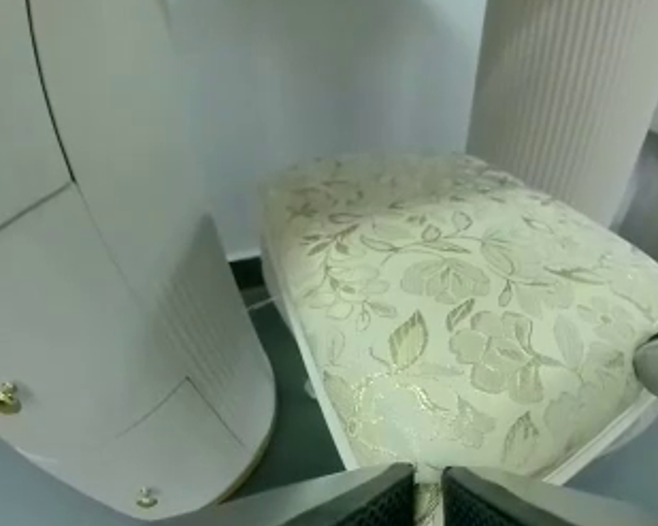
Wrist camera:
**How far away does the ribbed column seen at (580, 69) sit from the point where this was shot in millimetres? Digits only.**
284

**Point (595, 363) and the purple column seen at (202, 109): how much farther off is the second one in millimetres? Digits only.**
no purple column visible

